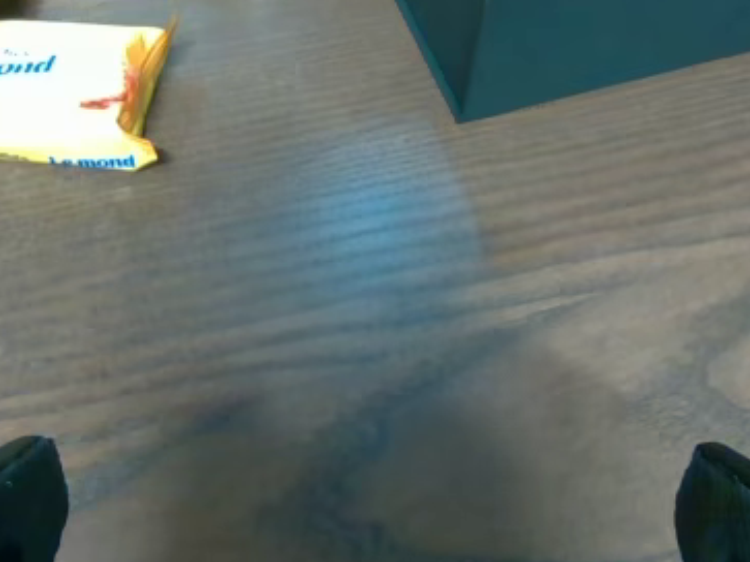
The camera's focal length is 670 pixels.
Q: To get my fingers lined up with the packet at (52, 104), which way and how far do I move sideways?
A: 100 millimeters to the left.
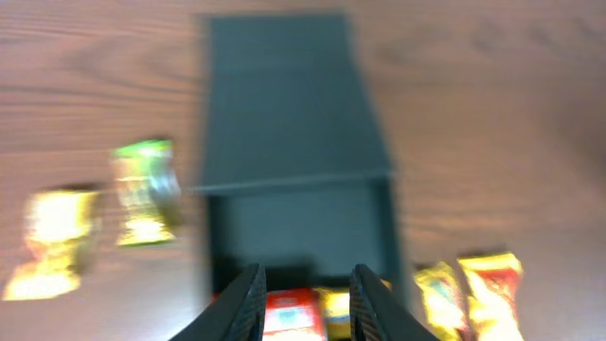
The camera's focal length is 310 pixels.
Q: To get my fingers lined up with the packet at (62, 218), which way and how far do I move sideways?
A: 259 millimeters to the left.
